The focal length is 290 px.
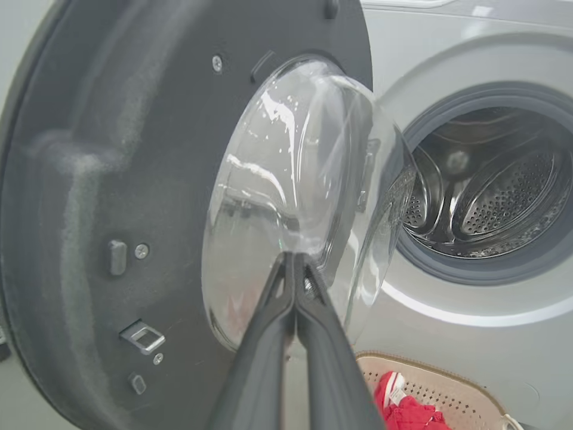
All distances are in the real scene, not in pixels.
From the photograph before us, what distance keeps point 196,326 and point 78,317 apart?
73 mm

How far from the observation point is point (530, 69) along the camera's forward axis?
0.37 metres

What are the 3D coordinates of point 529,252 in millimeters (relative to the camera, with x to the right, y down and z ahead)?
(394, 60, 458)

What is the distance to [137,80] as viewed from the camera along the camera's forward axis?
0.375 ft

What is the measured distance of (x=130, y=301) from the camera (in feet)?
0.43

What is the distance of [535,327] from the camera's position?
1.513 ft

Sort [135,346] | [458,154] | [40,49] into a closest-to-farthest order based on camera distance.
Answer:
[40,49] < [135,346] < [458,154]

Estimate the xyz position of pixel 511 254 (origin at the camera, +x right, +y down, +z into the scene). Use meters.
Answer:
(0.378, 0.067, 0.476)

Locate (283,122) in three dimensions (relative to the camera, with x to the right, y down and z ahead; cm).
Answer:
(-0.2, -5.5, 17.7)

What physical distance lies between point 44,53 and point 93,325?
0.333 ft

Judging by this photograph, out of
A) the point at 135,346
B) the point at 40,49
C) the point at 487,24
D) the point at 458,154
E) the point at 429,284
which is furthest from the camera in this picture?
the point at 458,154

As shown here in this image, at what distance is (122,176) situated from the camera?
0.381 ft

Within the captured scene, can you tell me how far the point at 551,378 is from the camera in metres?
0.48

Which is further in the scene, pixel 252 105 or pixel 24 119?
pixel 252 105

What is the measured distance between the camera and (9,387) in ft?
1.66

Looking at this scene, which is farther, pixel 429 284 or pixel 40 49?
pixel 429 284

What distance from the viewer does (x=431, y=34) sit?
15.41 inches

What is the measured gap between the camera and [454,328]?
0.51 m

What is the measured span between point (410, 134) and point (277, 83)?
0.35 meters

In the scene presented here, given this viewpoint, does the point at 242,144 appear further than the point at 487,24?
No

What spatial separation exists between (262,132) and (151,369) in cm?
14.3

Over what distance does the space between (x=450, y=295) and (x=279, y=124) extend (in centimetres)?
49.3

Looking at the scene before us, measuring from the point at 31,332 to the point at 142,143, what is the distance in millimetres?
86
